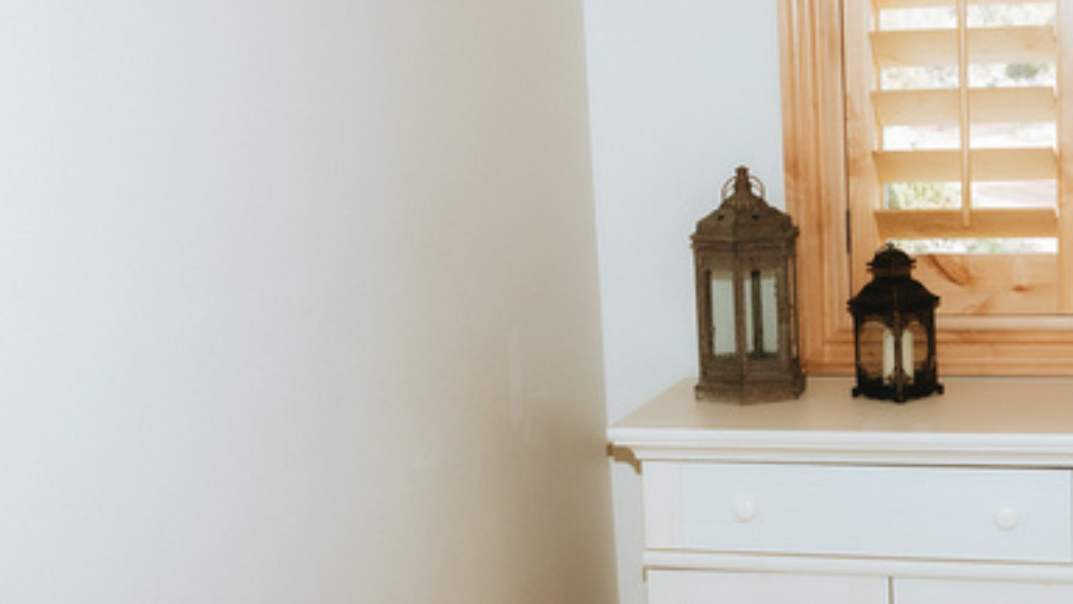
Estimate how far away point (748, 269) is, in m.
2.811
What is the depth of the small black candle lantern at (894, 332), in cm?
277.1
